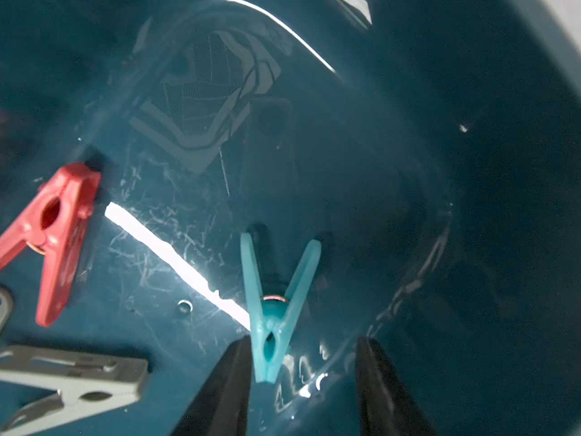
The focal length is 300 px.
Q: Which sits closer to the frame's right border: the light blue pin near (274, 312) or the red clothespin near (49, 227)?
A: the light blue pin
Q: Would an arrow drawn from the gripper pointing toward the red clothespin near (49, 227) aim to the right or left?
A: left
